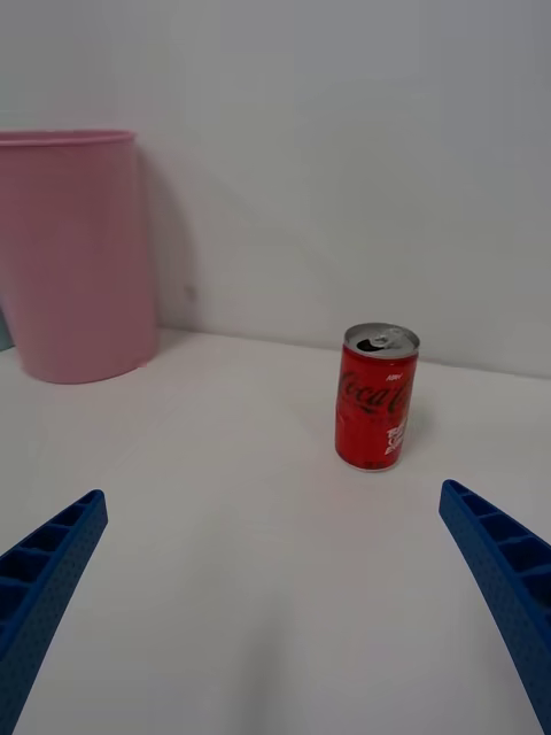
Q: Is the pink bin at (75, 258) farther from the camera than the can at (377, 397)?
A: yes
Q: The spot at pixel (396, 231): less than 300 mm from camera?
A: no
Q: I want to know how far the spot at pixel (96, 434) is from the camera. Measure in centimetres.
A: 38.2 cm
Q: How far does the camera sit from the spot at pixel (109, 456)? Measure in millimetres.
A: 358 mm
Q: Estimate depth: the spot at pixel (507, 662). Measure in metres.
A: 0.222 m
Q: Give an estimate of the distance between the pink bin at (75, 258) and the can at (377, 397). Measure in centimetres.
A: 28.8 cm
